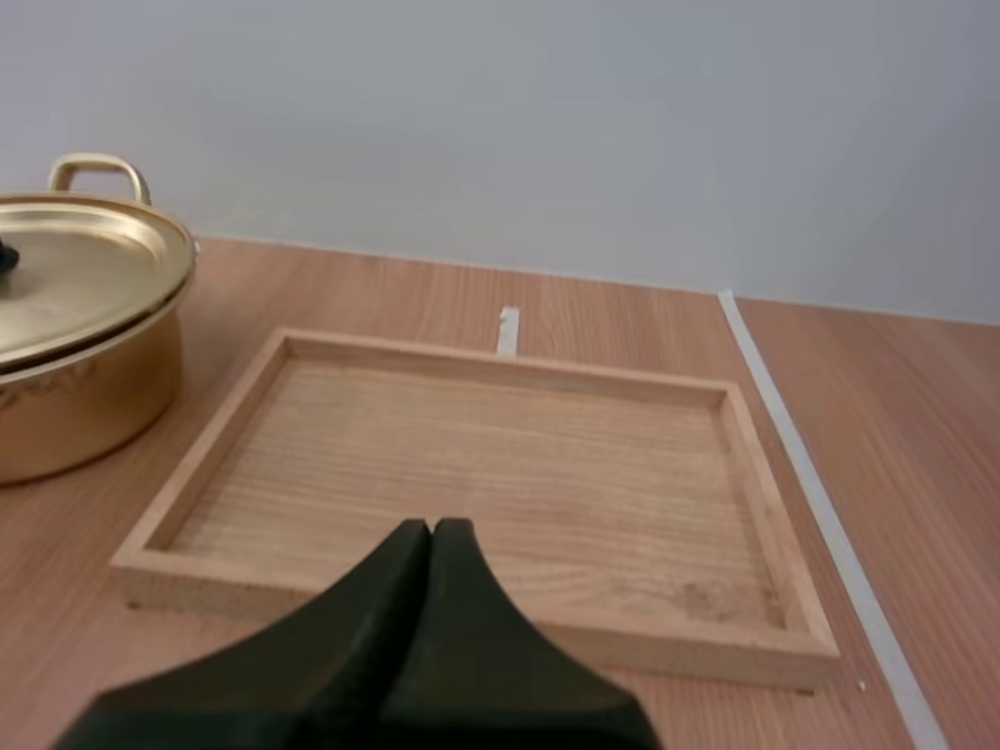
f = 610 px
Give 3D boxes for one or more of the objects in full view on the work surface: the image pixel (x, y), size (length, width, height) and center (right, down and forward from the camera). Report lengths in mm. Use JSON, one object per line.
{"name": "wooden tray", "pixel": [639, 521], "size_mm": [256, 158, 24], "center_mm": [-5, 48, 278]}

